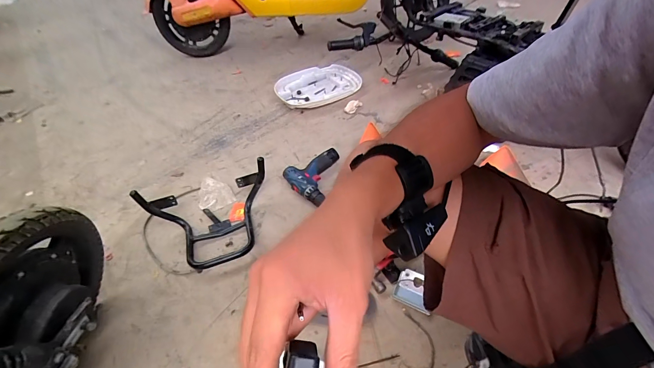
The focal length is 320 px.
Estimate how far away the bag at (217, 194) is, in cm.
98.6
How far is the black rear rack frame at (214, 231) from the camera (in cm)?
81.9
